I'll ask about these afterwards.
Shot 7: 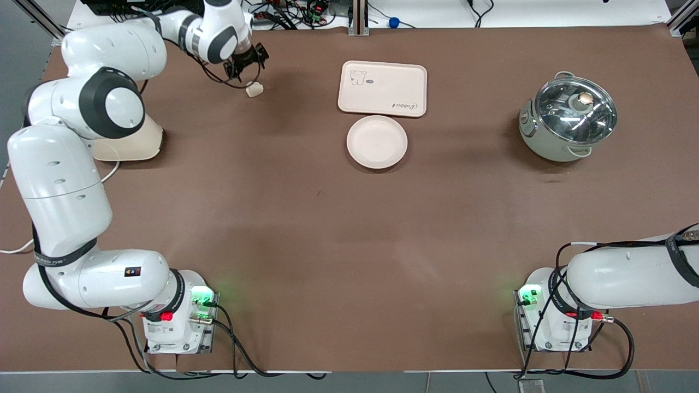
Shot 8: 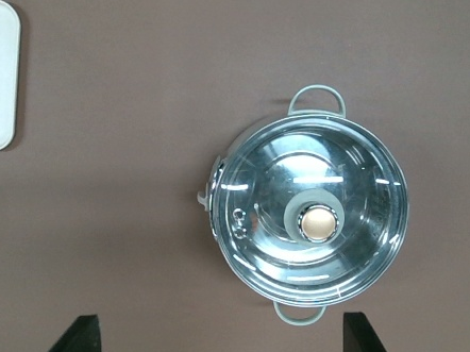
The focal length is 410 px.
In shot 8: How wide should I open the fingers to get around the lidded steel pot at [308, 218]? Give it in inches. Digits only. 9.5
